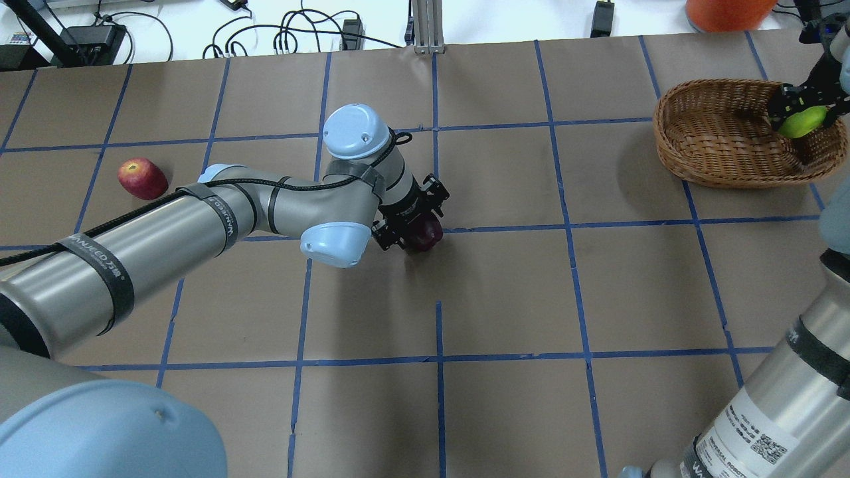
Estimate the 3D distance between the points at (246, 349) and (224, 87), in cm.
61.6
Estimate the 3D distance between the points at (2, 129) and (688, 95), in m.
1.483
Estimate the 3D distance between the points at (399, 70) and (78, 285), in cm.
84.4
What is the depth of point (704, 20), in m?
1.117
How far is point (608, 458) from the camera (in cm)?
71.3
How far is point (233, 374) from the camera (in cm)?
79.4
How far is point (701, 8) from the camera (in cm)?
111.2
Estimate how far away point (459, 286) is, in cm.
83.5
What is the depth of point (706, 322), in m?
0.793
